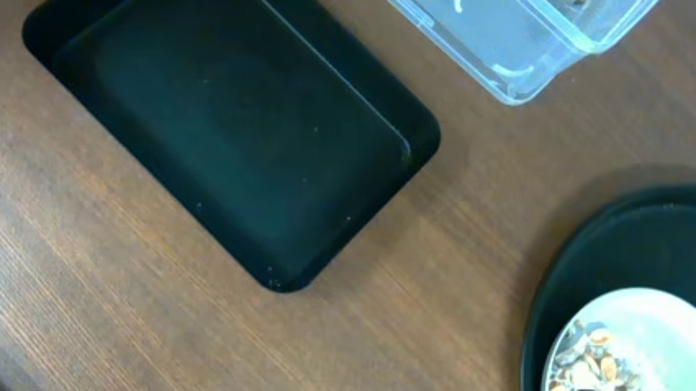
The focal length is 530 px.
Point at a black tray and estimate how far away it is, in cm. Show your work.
Position in the image: (244, 97)
Edges: (148, 169), (315, 2)
Size in the image = sqrt((315 - 148)^2 + (169 - 2)^2) = 236 px
Physical size ≈ 19.0 cm
Distance = focal length * physical size / size in the image = 530 * 19.0 / 236 = 42.7 cm
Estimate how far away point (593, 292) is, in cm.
44.4
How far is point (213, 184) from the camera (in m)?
0.403
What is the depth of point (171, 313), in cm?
38.0
